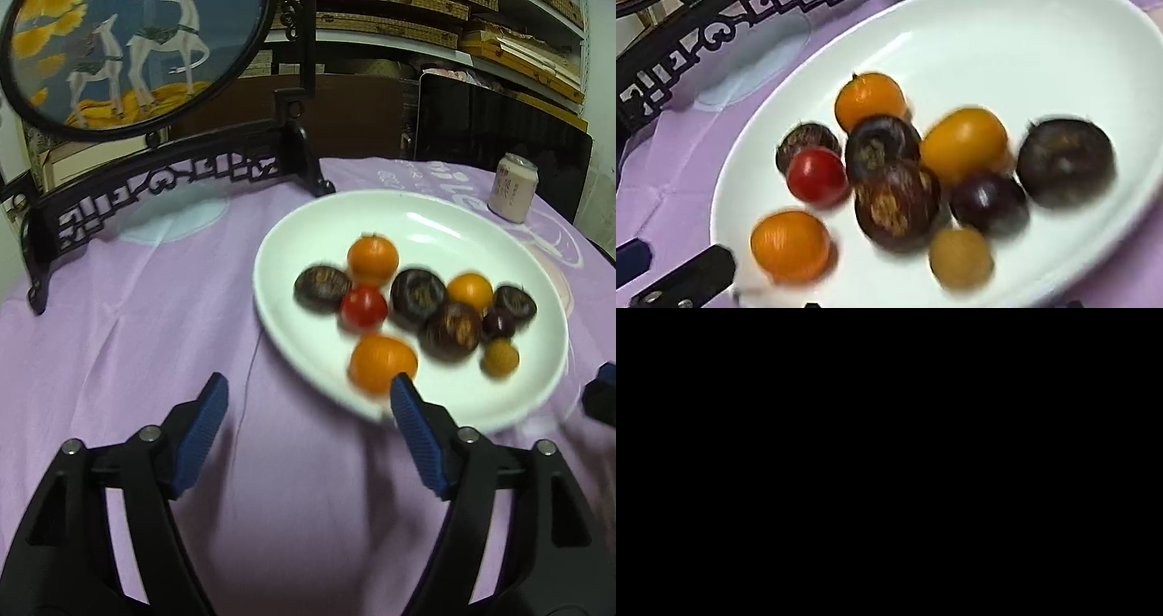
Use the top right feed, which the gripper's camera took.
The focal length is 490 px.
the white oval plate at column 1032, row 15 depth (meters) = 0.285
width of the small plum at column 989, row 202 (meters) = 0.029
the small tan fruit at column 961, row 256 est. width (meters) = 0.024
